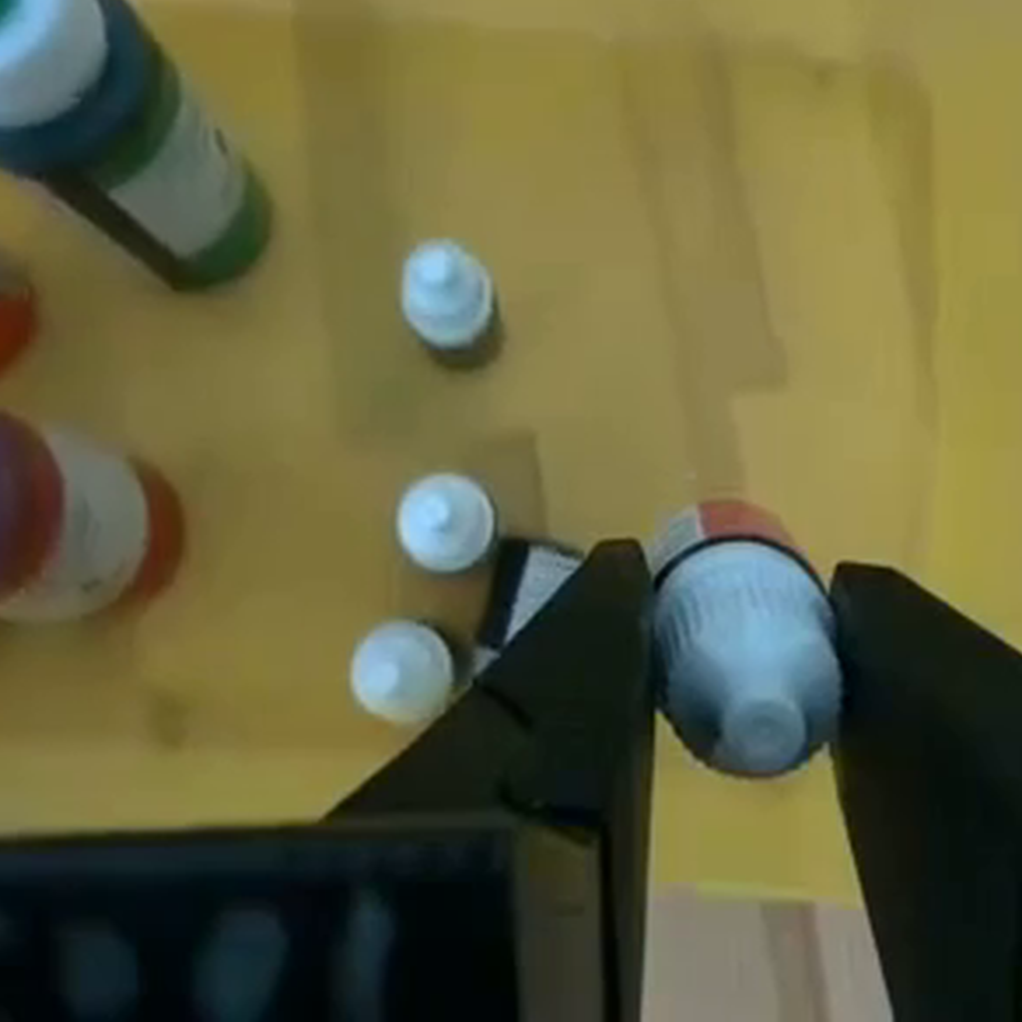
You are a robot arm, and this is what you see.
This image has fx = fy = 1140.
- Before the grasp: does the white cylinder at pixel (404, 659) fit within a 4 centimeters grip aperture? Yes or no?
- Yes
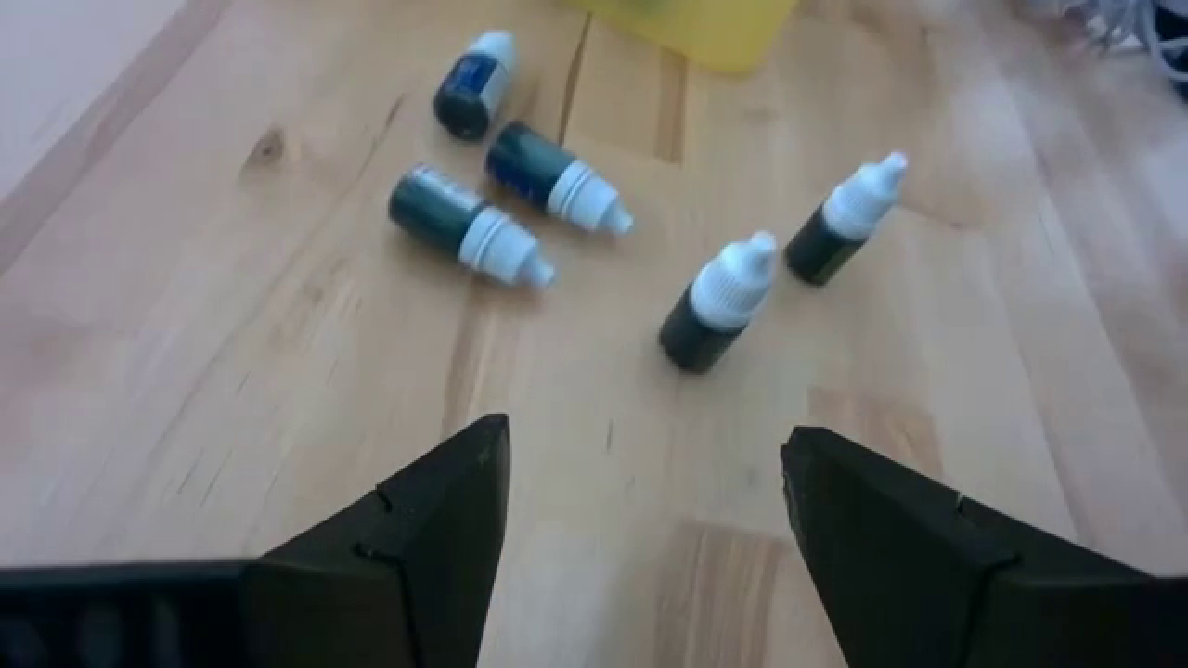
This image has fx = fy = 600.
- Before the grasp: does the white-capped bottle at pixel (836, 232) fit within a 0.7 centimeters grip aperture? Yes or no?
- No
